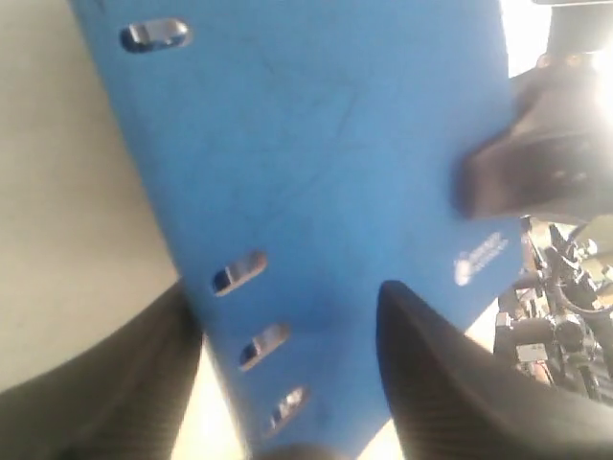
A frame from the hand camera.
Query: Say which is more distant from the camera: the spot at pixel column 469, row 383 or the spot at pixel column 58, row 200. Format: JSON
Result: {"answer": "spot at pixel column 58, row 200"}
Query: Say which is more distant from the camera: the spot at pixel column 485, row 391 or the spot at pixel column 41, row 264. Format: JSON
Result: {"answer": "spot at pixel column 41, row 264"}
Query: Say which is more distant from the camera: the spot at pixel column 133, row 203 or the spot at pixel column 32, row 210. Format: JSON
Result: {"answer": "spot at pixel column 133, row 203"}
Query: Please tell me the depth of the spot at pixel column 56, row 103 as seen from the camera. Report lengths in centimeters. Format: JSON
Result: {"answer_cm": 20.3}
